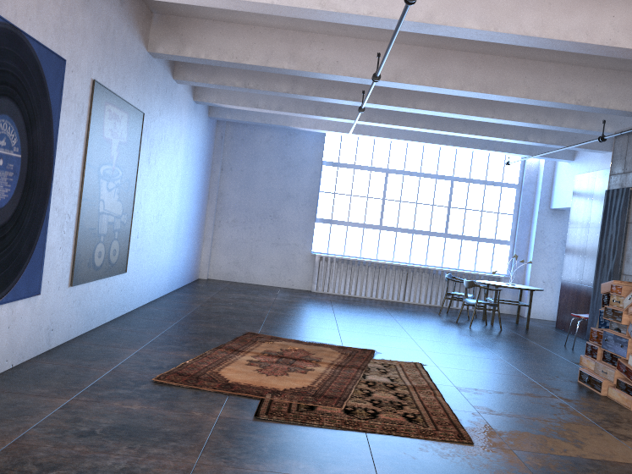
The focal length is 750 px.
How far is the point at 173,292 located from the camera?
1347cm

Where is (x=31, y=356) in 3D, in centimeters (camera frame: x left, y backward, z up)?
(257, -678, -108)

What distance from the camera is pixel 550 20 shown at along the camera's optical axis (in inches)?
273

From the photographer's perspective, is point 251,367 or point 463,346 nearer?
point 251,367

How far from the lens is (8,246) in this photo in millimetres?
5927

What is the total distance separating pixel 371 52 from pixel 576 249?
23.4 feet

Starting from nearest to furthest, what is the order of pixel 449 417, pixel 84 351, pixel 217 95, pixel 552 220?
pixel 449 417 < pixel 84 351 < pixel 217 95 < pixel 552 220

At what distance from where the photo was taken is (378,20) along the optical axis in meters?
7.05

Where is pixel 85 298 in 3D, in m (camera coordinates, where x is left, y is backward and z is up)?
(2.53, -8.26, -0.68)

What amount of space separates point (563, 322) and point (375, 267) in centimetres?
429

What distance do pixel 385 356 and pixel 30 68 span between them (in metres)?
5.26

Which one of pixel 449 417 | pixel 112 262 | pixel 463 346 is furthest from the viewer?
pixel 463 346

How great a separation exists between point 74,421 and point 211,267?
12185 mm

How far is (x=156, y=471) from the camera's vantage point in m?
4.25

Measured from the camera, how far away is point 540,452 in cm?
559

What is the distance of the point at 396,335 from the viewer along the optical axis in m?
11.2

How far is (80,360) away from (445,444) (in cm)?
347

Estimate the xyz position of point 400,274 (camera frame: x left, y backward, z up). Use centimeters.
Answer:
(-192, -1700, -86)

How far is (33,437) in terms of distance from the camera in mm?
4588

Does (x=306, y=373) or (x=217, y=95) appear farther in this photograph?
(x=217, y=95)

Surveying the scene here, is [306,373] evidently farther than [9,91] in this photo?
Yes

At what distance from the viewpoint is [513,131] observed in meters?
13.6

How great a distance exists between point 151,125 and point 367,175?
7.68 metres
